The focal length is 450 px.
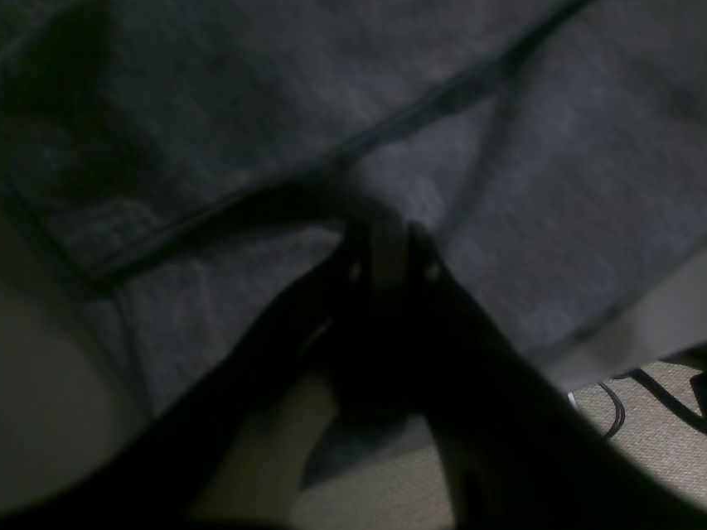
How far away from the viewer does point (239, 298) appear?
126 millimetres

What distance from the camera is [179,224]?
128 mm

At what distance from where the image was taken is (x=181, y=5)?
0.410 feet

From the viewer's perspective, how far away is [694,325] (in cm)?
13.3

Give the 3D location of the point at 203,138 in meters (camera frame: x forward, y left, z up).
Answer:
(0.128, 0.041, 0.035)

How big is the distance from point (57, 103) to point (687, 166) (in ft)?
0.600

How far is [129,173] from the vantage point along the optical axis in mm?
129

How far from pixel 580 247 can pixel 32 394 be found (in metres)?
0.166

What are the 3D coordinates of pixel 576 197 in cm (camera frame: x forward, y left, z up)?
(12.9, -6.6, 2.0)

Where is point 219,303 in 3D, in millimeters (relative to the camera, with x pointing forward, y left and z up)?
(126, 36, -11)

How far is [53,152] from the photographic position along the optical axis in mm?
129

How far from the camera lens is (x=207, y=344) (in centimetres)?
12.5

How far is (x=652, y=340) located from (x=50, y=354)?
0.180 meters

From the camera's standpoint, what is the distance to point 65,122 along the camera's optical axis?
5.06 inches

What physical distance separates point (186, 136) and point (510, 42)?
0.313ft

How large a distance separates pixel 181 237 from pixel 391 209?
0.058 metres

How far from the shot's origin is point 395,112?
0.418 feet
